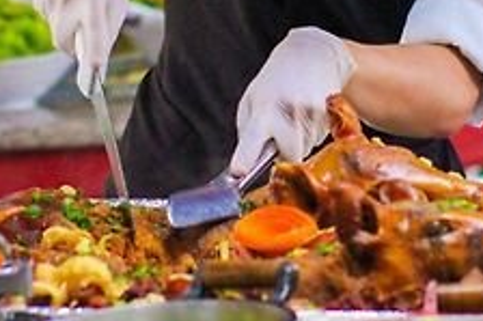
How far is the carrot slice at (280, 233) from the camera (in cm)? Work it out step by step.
Edge pixels: (238, 245), (310, 216)
Physical size ≈ 9.2 cm
Apparent size = √((310 - 238)² + (245 - 216)²) = 78 px
Focal length ≈ 1910 px
Depth = focal length × physical size / apparent size = 1910 × 9.2 / 78 = 225.3 cm
